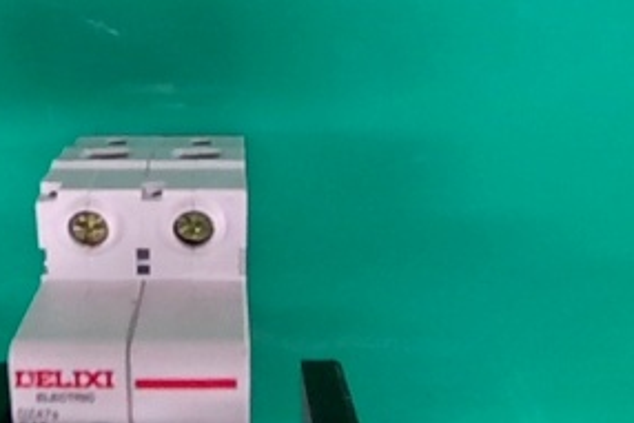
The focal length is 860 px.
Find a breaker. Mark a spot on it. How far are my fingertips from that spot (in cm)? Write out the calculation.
Where the fingertips would meet: pixel (165, 404), depth ~ 16.4 cm
Breaker: pixel (131, 348), depth ~ 12.9 cm
Ahead = object depth - fingertip depth = 12.9 - 16.4 = -3.5 cm
Right of the fingertips ~ -0.3 cm
Down from the fingertips ~ -2.1 cm
Straight-line distance = sqrt(ahead**2 + right**2 + down**2) = sqrt((-3.5)**2 + (-0.3)**2 + (-2.1)**2) = 4.1 cm
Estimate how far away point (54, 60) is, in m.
0.183
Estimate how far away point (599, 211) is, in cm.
18.8
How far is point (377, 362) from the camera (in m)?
0.197
